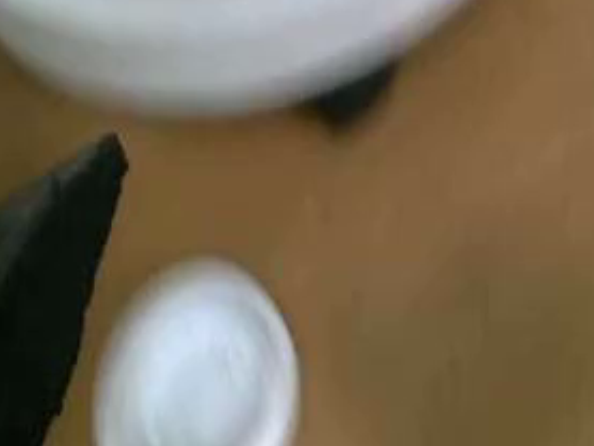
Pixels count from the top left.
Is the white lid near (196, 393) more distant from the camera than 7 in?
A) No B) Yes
B
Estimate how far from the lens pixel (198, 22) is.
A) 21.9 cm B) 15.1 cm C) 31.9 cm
C
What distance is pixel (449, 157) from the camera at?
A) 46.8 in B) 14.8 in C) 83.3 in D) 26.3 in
B
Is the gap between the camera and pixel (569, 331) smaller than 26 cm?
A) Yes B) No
B
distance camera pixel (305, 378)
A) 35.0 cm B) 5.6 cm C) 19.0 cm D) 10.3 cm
A
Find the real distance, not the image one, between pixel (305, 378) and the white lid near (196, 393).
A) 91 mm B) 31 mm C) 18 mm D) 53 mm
D
